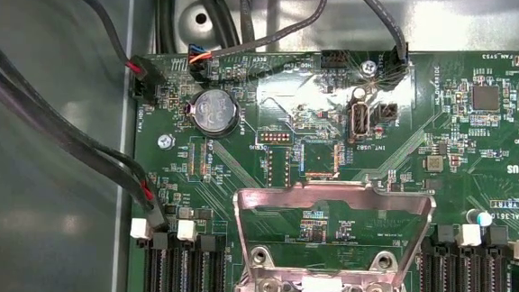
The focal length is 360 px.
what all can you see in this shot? A green circuit board with a coin cell, chips, a USB port, slots along the bottom, black cables and a metal bracket, all in a metal chassis.
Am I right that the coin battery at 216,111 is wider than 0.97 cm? Yep
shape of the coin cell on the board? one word Round
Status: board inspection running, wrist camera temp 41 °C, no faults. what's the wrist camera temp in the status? The wrist camera is at 41 °C.
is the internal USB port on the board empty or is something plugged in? The USB port looks empty.
